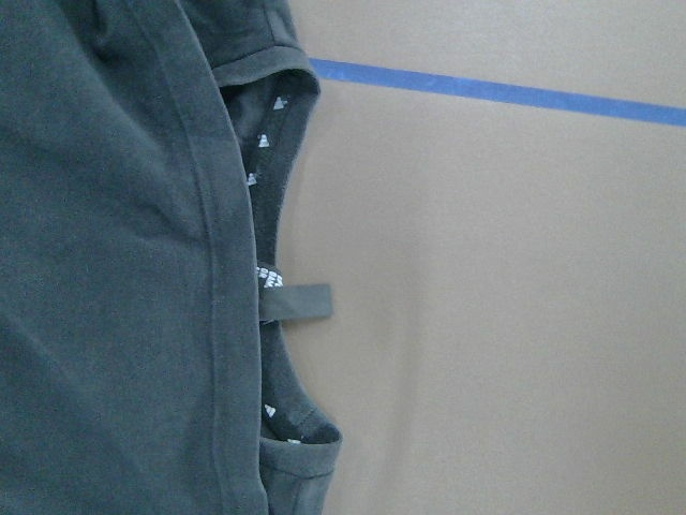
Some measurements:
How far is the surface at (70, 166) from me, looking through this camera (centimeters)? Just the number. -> 22.8
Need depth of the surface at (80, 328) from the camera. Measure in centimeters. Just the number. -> 22.7
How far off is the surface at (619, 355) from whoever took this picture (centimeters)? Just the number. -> 25.7
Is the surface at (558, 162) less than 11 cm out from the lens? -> No.
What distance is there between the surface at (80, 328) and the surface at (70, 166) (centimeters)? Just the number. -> 7.5
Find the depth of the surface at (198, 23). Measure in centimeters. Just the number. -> 25.2
